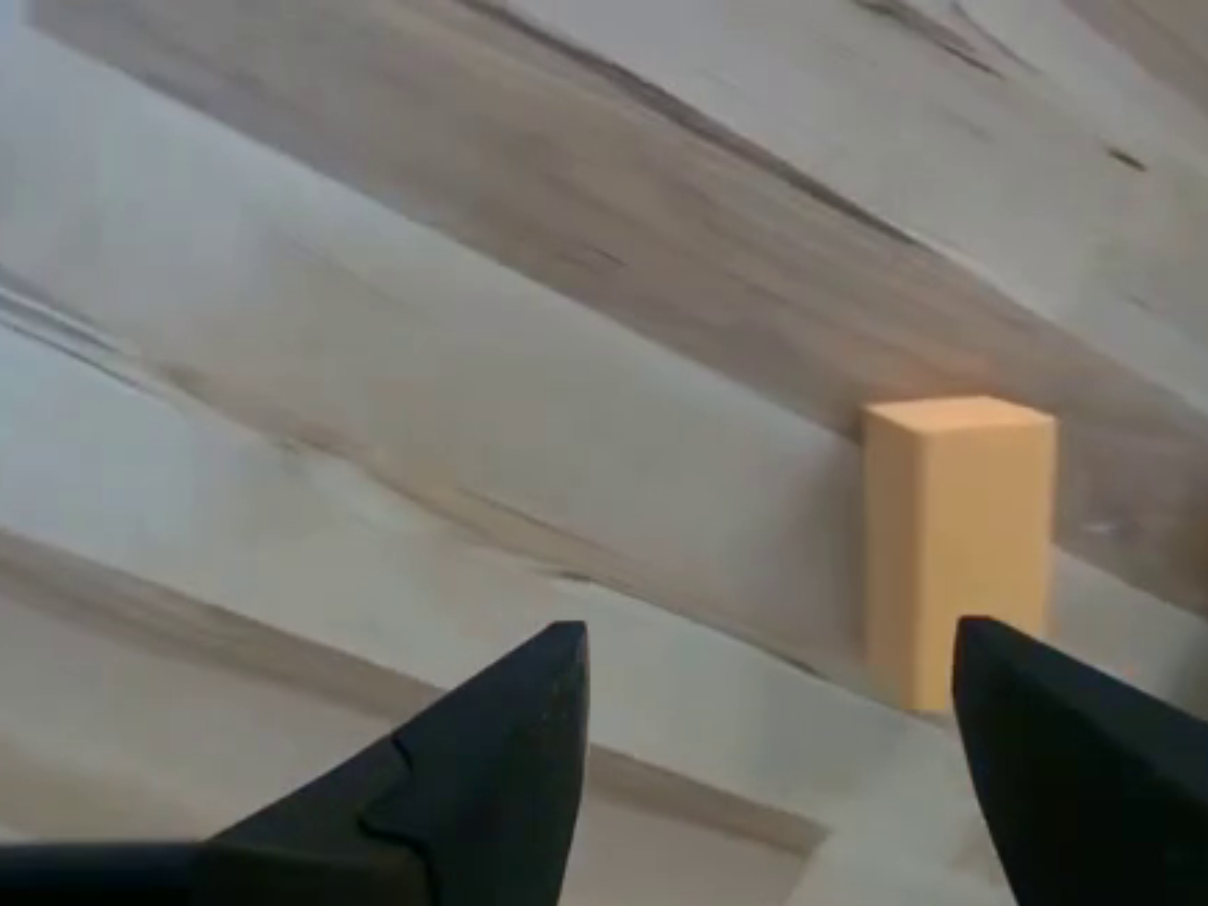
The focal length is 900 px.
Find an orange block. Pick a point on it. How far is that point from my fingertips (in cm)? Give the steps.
Where the fingertips would meet: pixel (782, 656), depth ≈ 10.9 cm
Orange block: pixel (960, 453), depth ≈ 17.4 cm
Forward = object depth − fingertip depth = 17.4 − 10.9 = 6.5 cm
Right of the fingertips ≈ 4.1 cm
Down from the fingertips ≈ -2.8 cm
Distance = √(forward² + right² + down²) = √(6.5² + 4.1² + (-2.8)²) = 8.2 cm
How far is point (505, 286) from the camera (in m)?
0.18
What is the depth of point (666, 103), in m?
0.18
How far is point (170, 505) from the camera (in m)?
0.18
